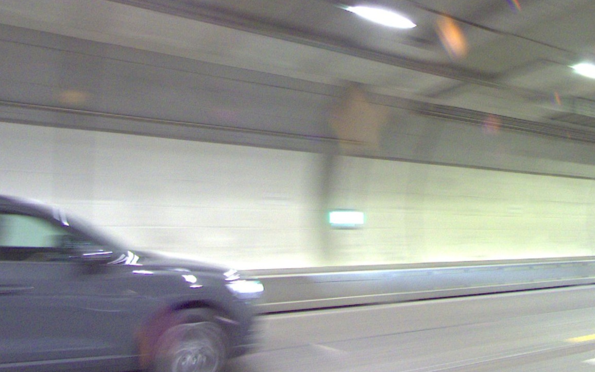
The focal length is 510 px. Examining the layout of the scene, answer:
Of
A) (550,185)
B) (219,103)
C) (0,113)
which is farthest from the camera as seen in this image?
(550,185)

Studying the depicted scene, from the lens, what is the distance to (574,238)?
66.1 ft

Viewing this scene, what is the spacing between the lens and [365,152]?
14.4 m

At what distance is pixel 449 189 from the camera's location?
16.5 metres

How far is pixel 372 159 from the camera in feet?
48.1

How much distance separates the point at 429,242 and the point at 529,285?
5.33 meters

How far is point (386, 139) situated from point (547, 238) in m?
9.01

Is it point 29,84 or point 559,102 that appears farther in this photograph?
point 559,102

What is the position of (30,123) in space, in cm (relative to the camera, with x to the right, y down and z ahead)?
(-528, -116, 1000)

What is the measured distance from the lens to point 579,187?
2030 cm

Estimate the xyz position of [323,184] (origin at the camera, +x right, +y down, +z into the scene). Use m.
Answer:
(0.71, -0.02, 13.89)

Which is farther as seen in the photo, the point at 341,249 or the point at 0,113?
the point at 341,249

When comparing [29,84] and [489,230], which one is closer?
[29,84]

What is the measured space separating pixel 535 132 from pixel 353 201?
745cm

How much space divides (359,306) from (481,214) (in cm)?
1065

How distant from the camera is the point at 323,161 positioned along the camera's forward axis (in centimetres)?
1380

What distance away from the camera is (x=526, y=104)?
15.5 m

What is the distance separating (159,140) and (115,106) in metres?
1.17

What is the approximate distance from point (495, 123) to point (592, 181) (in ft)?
24.2

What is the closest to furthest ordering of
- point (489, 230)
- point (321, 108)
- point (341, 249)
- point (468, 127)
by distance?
point (321, 108), point (341, 249), point (468, 127), point (489, 230)

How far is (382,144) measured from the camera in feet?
48.0

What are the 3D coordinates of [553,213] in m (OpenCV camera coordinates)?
(9.83, 1.03, 19.64)

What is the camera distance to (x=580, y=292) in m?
10.7
